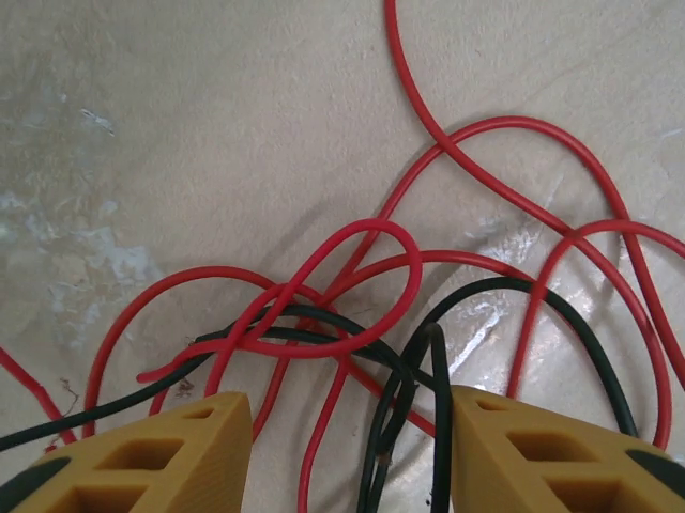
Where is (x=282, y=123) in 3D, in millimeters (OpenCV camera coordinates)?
(-16, -38, 121)

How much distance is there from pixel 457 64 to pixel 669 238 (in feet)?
0.254

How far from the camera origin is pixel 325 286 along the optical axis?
0.410 ft

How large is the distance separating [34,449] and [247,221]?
4.04 inches

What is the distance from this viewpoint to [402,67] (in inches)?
4.55

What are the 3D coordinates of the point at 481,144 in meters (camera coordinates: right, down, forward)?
(0.041, -0.031, 0.120)

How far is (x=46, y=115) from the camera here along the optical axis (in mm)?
124

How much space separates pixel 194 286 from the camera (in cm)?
12.7

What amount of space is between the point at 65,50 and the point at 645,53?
167mm

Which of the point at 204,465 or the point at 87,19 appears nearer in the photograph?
the point at 204,465

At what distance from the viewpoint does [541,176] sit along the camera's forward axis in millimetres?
120

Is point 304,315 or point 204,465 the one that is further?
point 304,315

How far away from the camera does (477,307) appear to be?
12.4 centimetres

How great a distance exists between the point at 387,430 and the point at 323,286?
45mm

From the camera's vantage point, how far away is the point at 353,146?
0.397ft

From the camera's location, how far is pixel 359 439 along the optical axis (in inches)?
5.08

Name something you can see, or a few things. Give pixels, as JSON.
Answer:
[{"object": "black strand", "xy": [503, 283]}]
